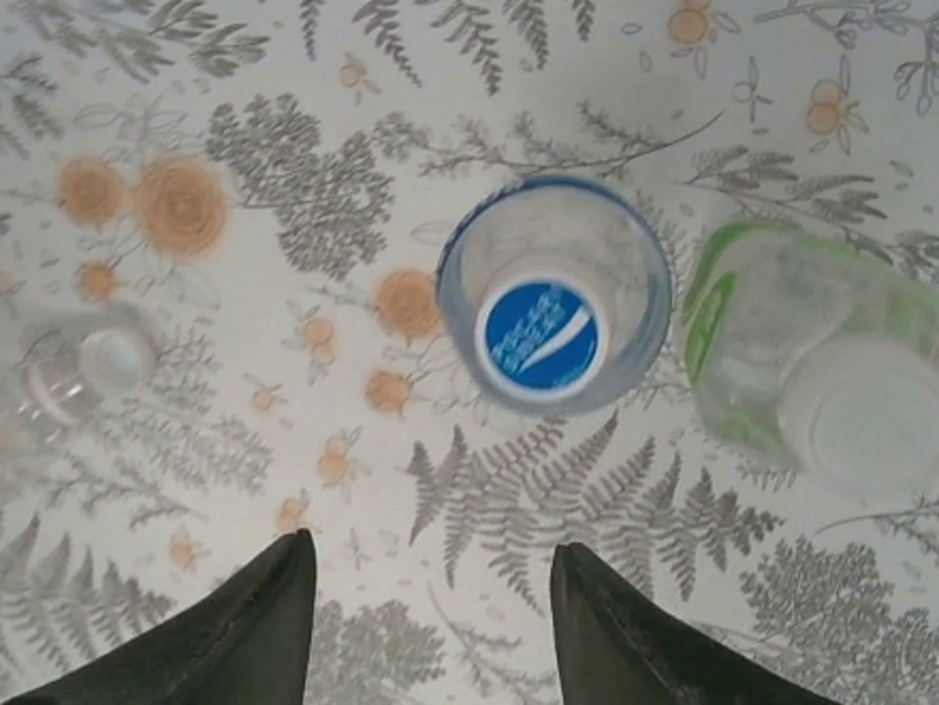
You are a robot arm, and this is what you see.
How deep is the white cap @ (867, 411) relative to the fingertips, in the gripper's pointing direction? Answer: 3.5 cm
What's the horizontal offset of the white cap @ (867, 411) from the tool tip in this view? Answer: Right by 8.9 cm
